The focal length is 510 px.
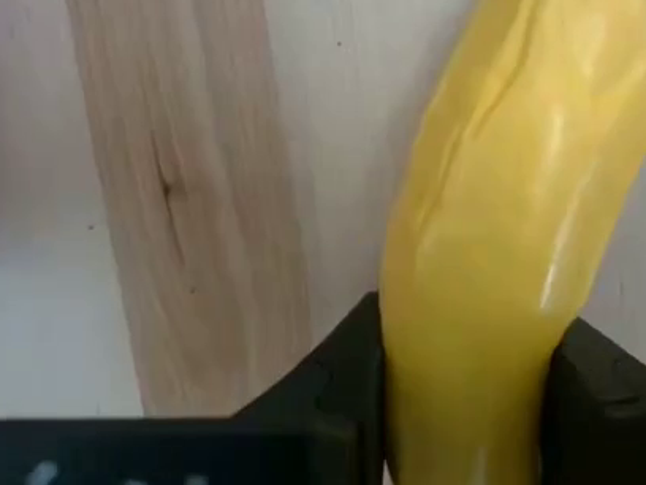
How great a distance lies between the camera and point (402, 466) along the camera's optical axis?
8.4 centimetres

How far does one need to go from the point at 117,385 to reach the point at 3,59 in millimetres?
73

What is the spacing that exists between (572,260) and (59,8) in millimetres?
111

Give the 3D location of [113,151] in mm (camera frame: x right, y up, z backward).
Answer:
(-44, 19, -114)

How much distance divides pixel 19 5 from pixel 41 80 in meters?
0.015

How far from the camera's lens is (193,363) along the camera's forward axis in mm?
120

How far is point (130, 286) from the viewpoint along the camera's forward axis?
11.9 centimetres

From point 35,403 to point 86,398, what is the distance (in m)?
0.011

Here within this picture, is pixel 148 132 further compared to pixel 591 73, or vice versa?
pixel 148 132

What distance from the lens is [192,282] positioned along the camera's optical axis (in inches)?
4.61

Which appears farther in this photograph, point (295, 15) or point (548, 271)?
point (295, 15)

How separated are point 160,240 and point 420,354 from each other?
6.4 centimetres

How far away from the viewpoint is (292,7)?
0.106 metres

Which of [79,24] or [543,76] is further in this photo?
[79,24]

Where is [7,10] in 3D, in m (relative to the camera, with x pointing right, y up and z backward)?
(-0.063, 0.047, -0.111)

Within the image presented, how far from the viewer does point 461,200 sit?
76 mm

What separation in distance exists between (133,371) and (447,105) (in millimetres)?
90

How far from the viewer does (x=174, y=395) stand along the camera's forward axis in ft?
0.401

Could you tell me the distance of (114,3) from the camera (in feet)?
0.357

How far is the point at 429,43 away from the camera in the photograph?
0.105 m

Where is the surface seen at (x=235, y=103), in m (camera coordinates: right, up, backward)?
(-0.018, 0.029, -0.110)
